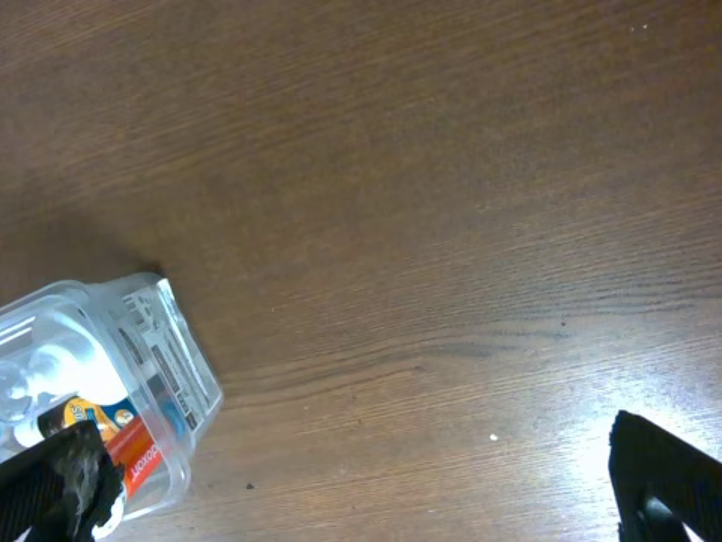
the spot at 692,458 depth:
2.9 in
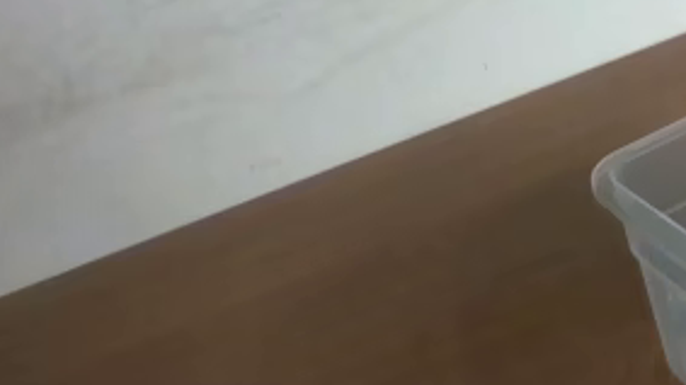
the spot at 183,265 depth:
23.2 in
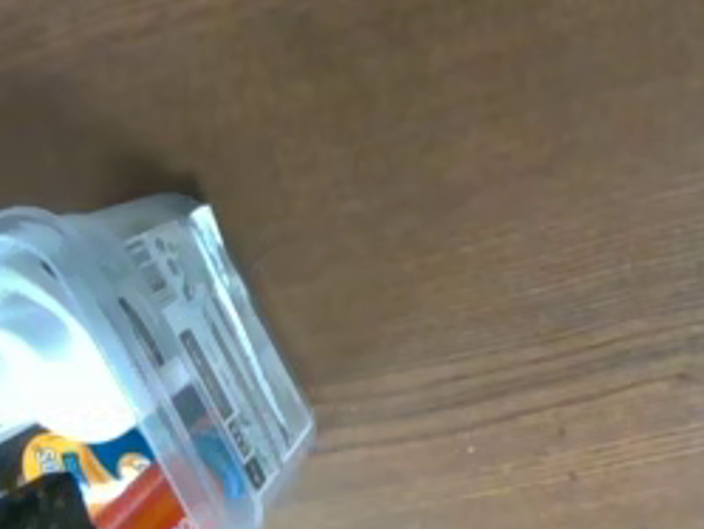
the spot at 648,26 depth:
11.4 in
